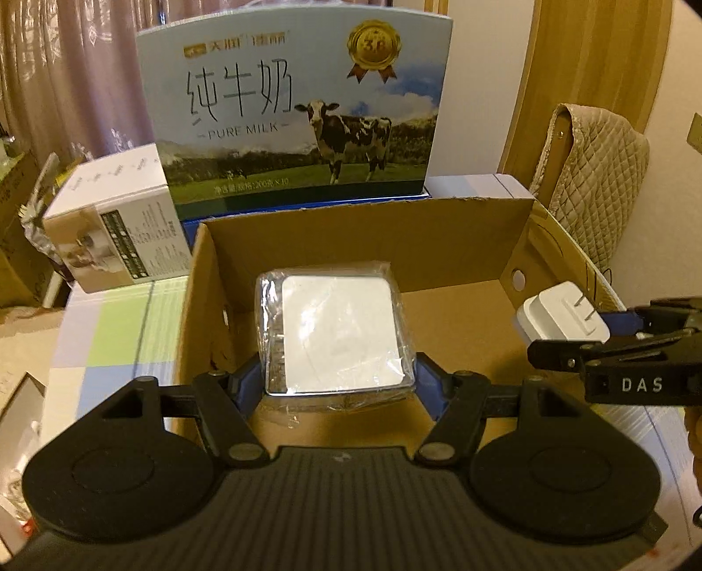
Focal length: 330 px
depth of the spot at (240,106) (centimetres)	24
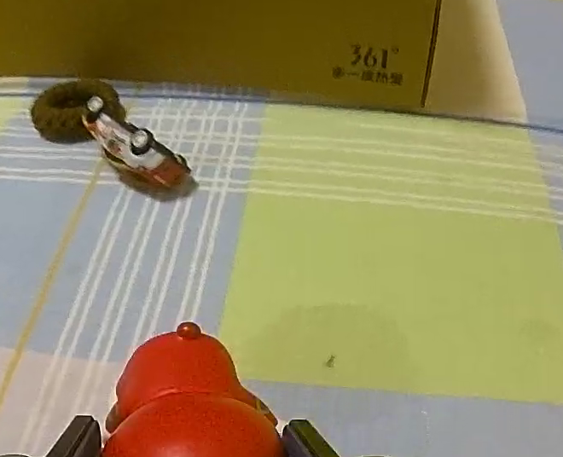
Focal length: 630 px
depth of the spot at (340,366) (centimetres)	23
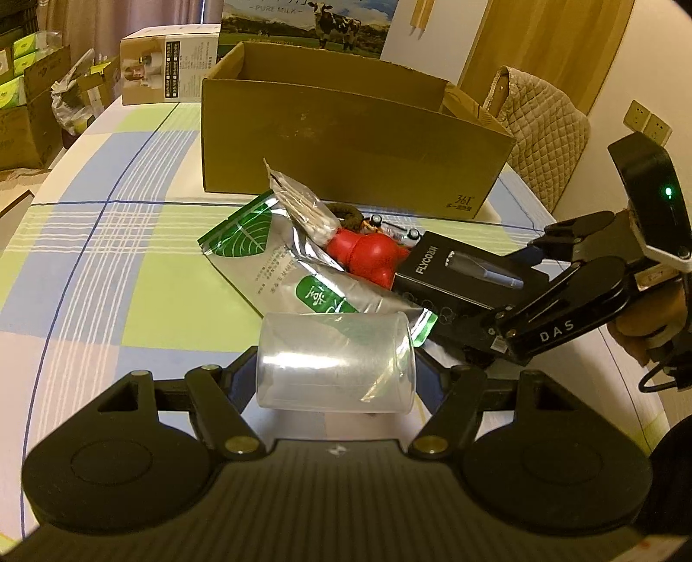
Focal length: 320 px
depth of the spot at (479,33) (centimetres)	56
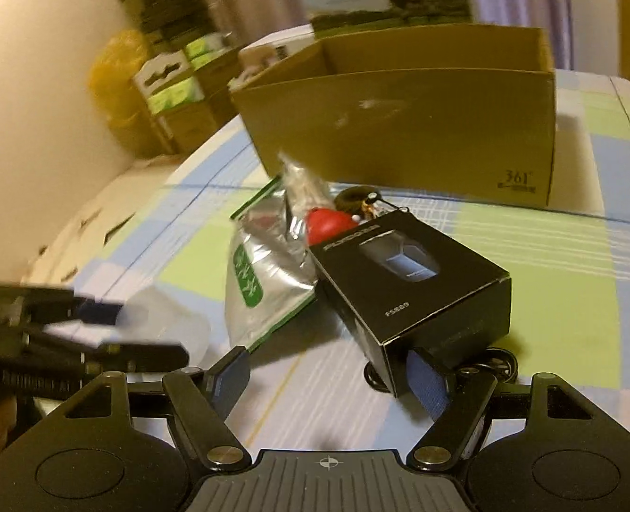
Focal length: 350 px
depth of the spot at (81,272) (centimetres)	45
